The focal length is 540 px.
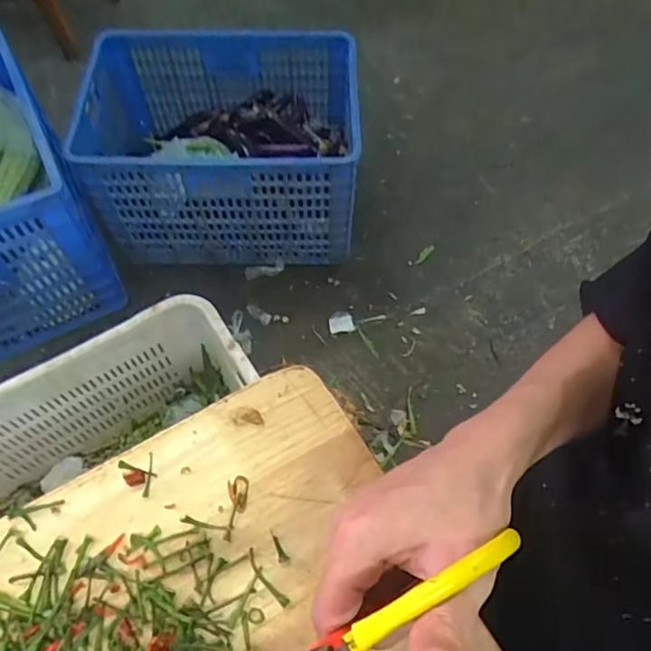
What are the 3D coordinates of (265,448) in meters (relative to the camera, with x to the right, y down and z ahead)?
(-0.044, 0.090, 0.399)

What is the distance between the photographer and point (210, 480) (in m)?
0.389

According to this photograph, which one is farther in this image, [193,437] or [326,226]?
[326,226]

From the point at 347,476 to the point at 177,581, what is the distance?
132mm

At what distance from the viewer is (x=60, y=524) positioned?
37.3 cm

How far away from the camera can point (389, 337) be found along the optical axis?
129.6 centimetres

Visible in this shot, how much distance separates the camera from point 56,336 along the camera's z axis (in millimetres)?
1313

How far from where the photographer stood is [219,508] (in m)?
0.378

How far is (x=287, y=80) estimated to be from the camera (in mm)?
1443

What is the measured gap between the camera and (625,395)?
34.5cm

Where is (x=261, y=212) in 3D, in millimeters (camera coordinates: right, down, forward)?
(-145, -259, 1241)

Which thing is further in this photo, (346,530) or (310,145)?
(310,145)

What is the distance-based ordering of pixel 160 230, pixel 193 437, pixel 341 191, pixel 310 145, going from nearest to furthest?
pixel 193 437, pixel 341 191, pixel 160 230, pixel 310 145

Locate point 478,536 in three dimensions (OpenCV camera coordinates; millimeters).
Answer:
(71, 98, 253)

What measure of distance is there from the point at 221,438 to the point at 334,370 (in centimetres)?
85.8

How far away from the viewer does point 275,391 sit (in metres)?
0.419

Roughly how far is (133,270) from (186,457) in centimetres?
102.9

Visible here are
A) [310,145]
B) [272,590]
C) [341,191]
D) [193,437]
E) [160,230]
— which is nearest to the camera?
[272,590]

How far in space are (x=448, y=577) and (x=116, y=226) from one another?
1.231 meters

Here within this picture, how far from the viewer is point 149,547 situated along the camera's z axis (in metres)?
0.364

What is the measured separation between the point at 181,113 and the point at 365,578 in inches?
58.49

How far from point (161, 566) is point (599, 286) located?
0.365m
